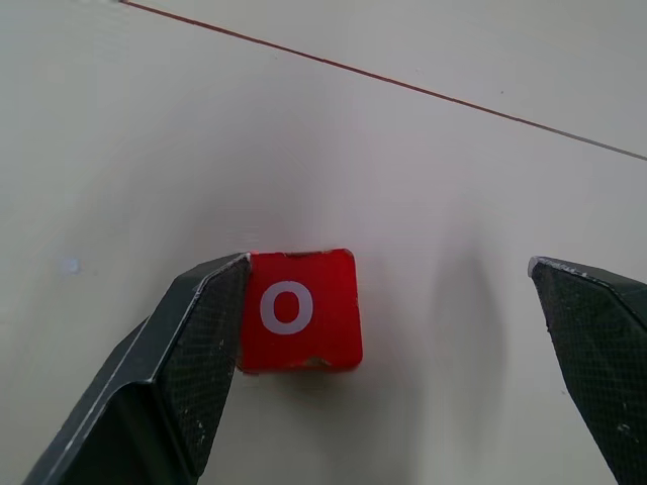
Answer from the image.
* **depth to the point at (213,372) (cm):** 7.4
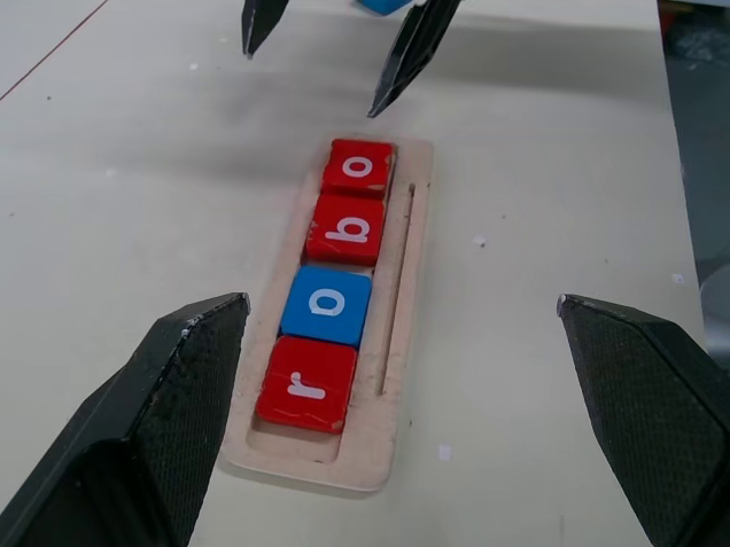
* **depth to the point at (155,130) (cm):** 23.7
